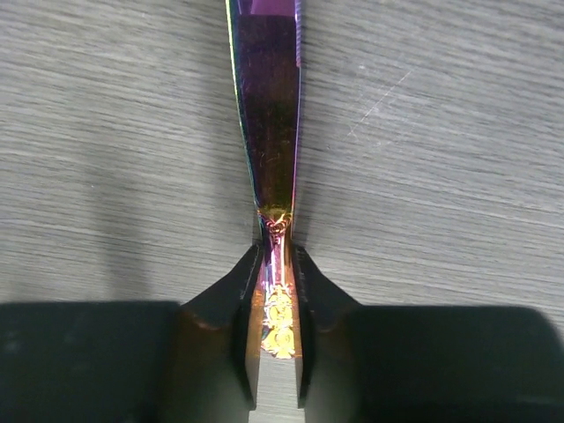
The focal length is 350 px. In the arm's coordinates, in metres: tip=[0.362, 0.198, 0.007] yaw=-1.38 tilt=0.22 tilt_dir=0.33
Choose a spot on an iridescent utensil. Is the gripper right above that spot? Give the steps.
Iridescent utensil: at (263, 25)
Where the gripper would land: (276, 252)
Offset right in the image ≈ -0.002 m
Offset up in the image ≈ 0.088 m
Image right, in the arm's axes = (cos(yaw), sin(yaw)) = (cos(-1.38), sin(-1.38)) = (0.190, -0.982)
Image up, in the arm's axes = (-sin(yaw), cos(yaw)) = (0.982, 0.190)
Move = offset right · image right + offset up · image up = -0.002 · (0.190, -0.982) + 0.088 · (0.982, 0.190) = (0.086, 0.019) m
Goal = tip + move = (0.362, 0.198) + (0.086, 0.019) = (0.448, 0.217) m
Length of the move = √(0.086² + 0.019²) = 0.088 m
Lined up (within 0.02 m)? 0.088 ≥ 0.02, so no
